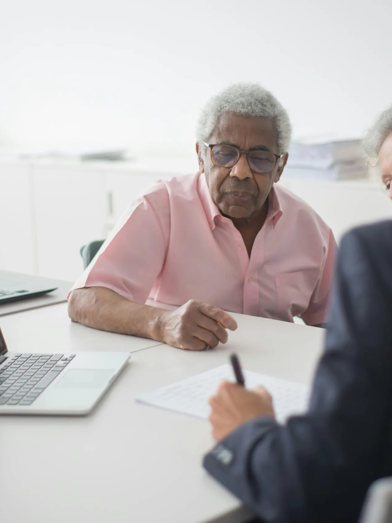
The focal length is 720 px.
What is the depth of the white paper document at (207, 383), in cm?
135.5
